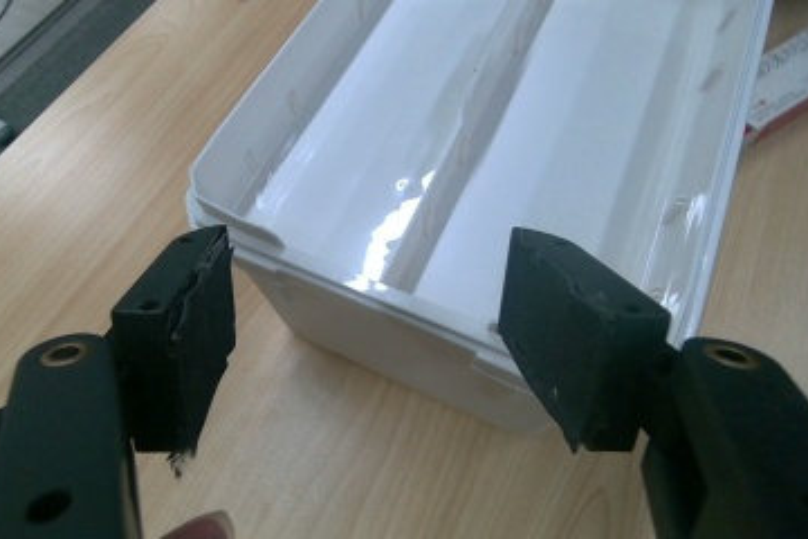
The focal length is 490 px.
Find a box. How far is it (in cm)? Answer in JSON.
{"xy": [443, 122], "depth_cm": 21.6}
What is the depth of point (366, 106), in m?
0.227
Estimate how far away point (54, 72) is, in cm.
151.5
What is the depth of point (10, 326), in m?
0.334
